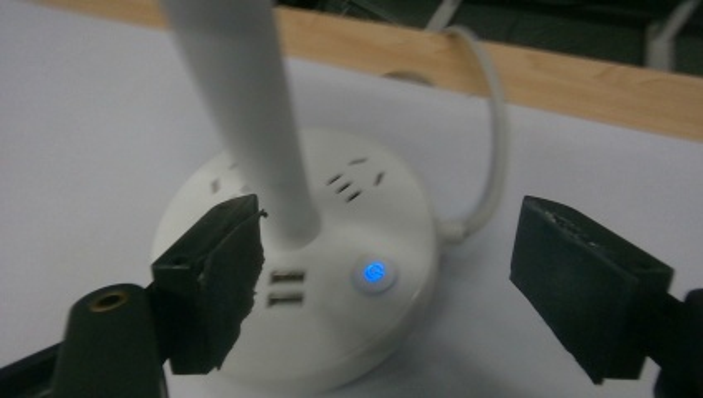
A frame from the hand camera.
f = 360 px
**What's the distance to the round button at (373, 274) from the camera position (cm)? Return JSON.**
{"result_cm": 13}

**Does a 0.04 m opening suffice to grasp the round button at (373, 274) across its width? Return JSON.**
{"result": true}

